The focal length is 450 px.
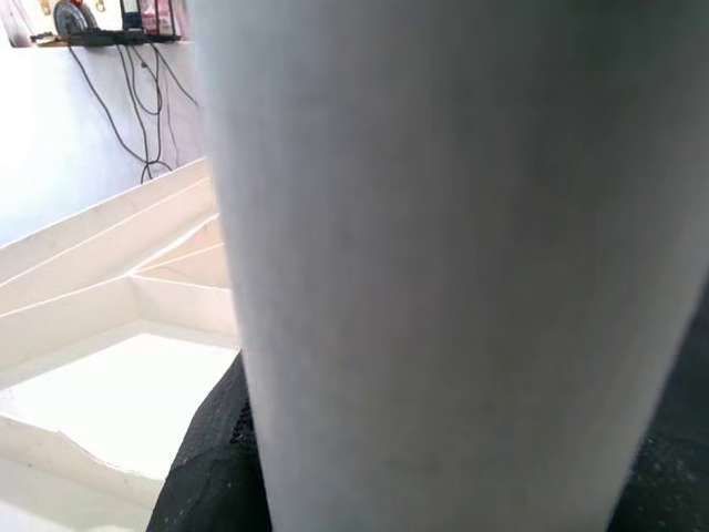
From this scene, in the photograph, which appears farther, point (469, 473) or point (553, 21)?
point (469, 473)

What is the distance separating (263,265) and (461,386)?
0.029 metres

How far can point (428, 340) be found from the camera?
0.052 meters

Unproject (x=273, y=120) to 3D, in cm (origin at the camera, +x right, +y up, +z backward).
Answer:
(-0.9, 1.5, -4.9)

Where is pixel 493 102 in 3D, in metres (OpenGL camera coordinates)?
(0.013, 0.015, -0.043)

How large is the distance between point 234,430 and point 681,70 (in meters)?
0.070

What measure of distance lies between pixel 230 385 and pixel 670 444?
65 millimetres

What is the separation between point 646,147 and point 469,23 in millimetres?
22

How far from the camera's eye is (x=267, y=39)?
45mm

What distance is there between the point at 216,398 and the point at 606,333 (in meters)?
0.056

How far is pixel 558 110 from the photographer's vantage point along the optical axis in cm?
4.3

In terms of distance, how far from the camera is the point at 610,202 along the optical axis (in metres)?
0.047

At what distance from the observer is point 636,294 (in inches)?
2.05

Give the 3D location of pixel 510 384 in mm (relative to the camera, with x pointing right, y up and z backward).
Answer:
(19, -15, -54)

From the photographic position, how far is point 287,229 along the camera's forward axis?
53mm

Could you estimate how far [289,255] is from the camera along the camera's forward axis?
5.4 centimetres

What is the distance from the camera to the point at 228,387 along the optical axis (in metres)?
0.072

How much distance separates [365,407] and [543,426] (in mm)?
23

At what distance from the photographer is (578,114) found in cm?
4.3
